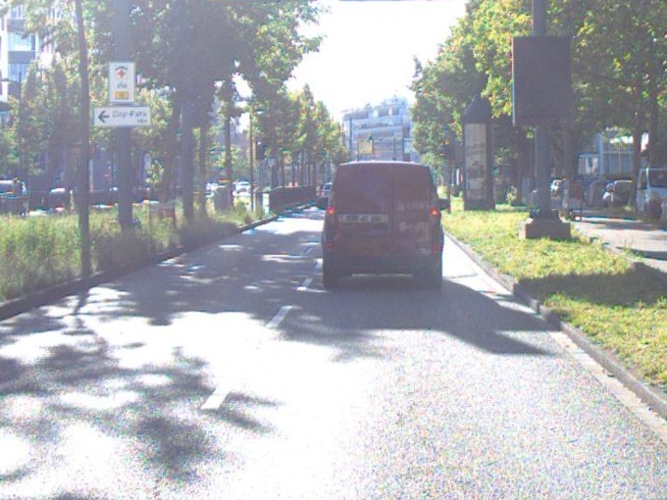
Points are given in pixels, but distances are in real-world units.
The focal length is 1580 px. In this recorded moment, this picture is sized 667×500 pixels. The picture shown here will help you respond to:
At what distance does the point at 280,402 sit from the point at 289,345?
13.4 feet

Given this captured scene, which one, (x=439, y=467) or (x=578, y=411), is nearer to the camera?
(x=439, y=467)

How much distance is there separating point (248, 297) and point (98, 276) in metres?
3.15

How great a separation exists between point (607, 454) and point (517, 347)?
19.2ft

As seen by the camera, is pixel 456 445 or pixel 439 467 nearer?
pixel 439 467

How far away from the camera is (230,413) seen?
1072cm

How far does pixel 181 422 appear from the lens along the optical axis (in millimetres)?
10264

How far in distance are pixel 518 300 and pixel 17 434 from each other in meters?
11.9

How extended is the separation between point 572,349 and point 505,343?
2.51 feet

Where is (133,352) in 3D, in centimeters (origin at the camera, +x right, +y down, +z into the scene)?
(-180, 88, 1455)

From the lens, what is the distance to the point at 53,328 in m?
17.3

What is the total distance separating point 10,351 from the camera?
14.9 m

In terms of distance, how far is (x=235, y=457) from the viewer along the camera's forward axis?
9024 millimetres

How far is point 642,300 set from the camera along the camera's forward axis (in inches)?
715

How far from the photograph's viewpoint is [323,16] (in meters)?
40.6

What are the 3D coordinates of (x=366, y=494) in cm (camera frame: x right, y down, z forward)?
(17, 115, 787)

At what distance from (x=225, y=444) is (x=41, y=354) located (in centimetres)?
535

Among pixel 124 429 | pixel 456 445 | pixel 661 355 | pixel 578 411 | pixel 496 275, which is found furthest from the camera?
pixel 496 275

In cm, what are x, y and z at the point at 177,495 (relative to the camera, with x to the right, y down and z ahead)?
(-75, 114, 784)

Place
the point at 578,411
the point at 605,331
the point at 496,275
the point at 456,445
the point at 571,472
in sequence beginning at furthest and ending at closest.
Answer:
1. the point at 496,275
2. the point at 605,331
3. the point at 578,411
4. the point at 456,445
5. the point at 571,472

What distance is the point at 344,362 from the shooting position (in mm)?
13893

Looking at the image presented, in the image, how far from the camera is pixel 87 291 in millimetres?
22726

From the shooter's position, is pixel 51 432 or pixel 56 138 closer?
pixel 51 432
